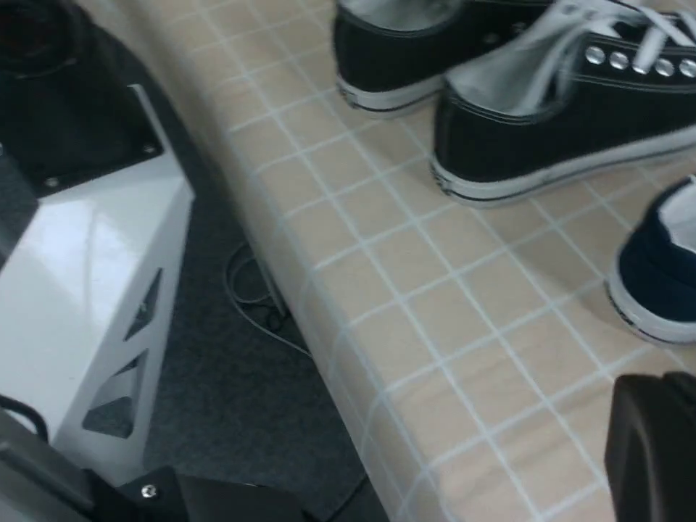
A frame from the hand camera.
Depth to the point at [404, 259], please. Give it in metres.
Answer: approx. 0.427 metres
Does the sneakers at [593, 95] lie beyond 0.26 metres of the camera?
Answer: yes
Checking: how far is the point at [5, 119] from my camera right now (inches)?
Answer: approx. 17.1 inches
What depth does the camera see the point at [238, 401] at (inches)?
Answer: approx. 48.3 inches
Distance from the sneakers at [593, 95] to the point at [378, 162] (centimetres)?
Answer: approx. 15.4 centimetres
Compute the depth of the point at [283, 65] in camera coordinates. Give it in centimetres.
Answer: approx. 55.2 centimetres
